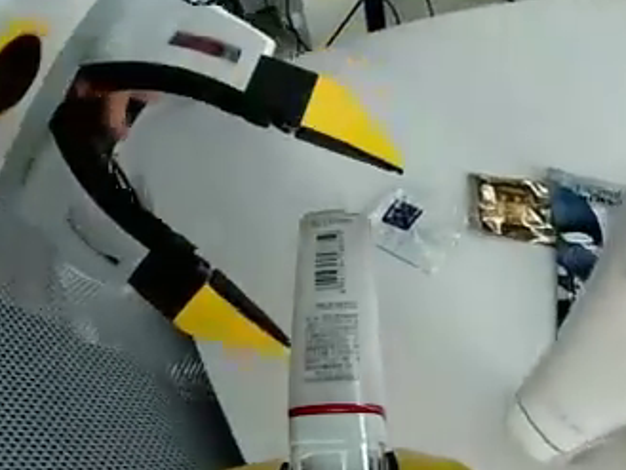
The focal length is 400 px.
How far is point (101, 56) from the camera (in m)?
0.105
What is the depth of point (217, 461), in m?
0.215
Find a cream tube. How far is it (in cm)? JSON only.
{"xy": [337, 413], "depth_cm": 10.8}
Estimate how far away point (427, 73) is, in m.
0.383
